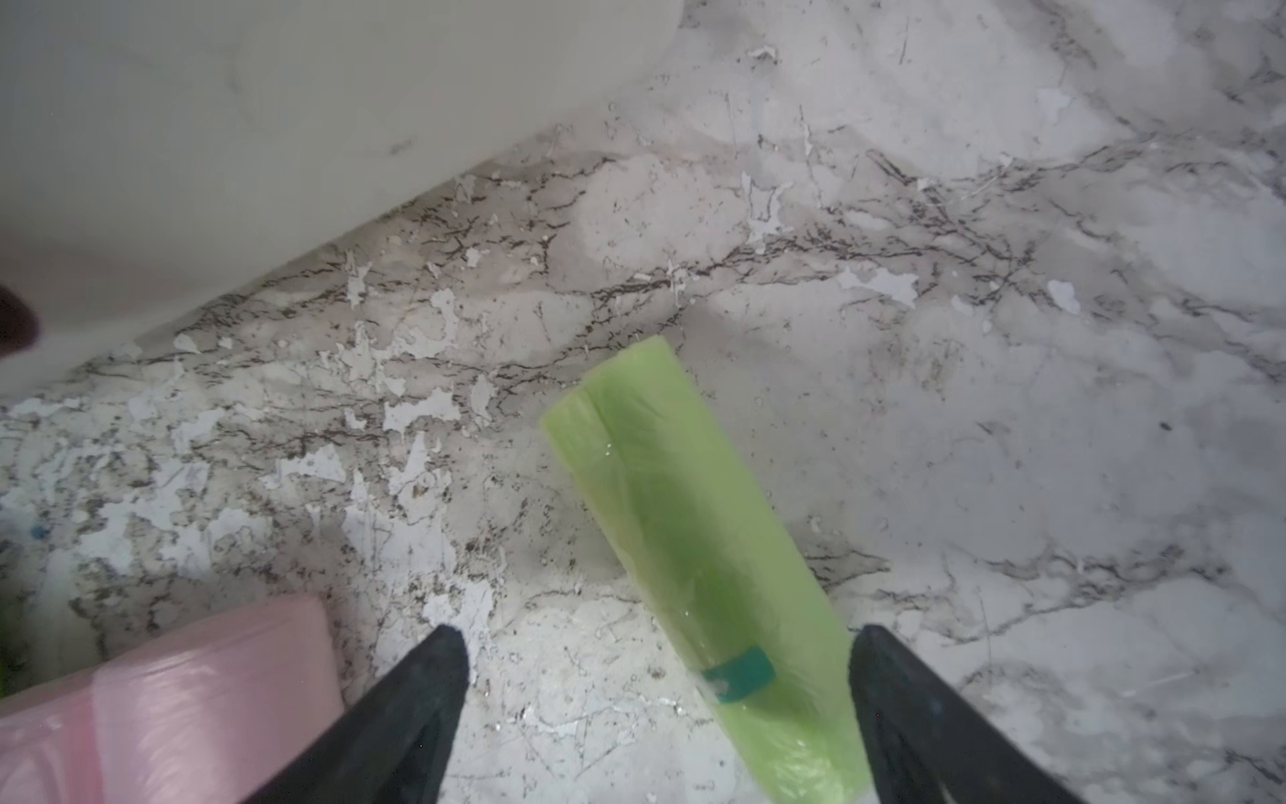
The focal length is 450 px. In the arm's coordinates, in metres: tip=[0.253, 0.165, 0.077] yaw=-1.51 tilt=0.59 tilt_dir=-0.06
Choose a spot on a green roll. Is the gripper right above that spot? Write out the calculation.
Green roll: at (703, 545)
Going straight down, the gripper lands at: (639, 605)
Gap right in the image ≈ 0.018 m
Gap up in the image ≈ 0.017 m
Image right, in the arm's axes = (cos(yaw), sin(yaw)) = (cos(-1.51), sin(-1.51)) = (0.061, -0.998)
Image up, in the arm's axes = (-sin(yaw), cos(yaw)) = (0.998, 0.061)
Move = gap right × image right + gap up × image up = 0.018 × (0.061, -0.998) + 0.017 × (0.998, 0.061) = (0.018, -0.017) m
New position = tip + move = (0.253, 0.165) + (0.018, -0.017) = (0.271, 0.148) m
Length of the move = √(0.018² + (-0.017)²) = 0.025 m
Lined up (within 0.02 m)? 0.025 ≥ 0.02, so no
